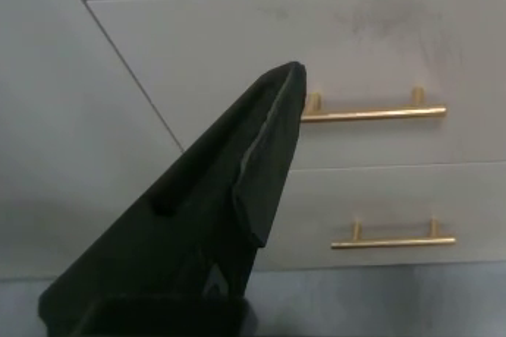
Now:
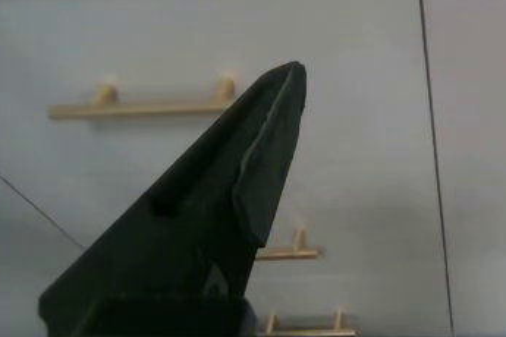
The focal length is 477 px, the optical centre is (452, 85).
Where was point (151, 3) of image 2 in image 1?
out of view
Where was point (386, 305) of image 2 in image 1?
[480, 224]
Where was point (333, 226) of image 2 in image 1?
[461, 86]
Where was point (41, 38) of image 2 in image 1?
out of view
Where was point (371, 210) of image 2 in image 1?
out of view
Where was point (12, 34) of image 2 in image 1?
out of view
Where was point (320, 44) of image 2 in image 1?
out of view
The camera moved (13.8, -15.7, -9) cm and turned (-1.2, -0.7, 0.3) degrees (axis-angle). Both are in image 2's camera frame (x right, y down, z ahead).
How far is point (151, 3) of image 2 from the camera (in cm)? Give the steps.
Match in image 1: out of view, so can't triangulate
Estimated depth ≈ 28.2 cm
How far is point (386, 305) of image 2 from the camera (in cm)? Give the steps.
Match in image 1: (480, 224)
Lens distortion: small
With the camera's turn undone = (480, 224) rotated by (1.2, 0.7, -0.3) degrees = (486, 213)
Parallax in x = 486 − 386 = 100 px
Pixels from centre = 486 − 452 = 34 px
Depth = (focal length × move right − pixels from centre × move ahead) ÷ parallax = (477 × 13.8 − 34 × (-9)) ÷ 100 = (6582.6 − (-306)) ÷ 100 = 6888.6 ÷ 100 = 68.9 cm
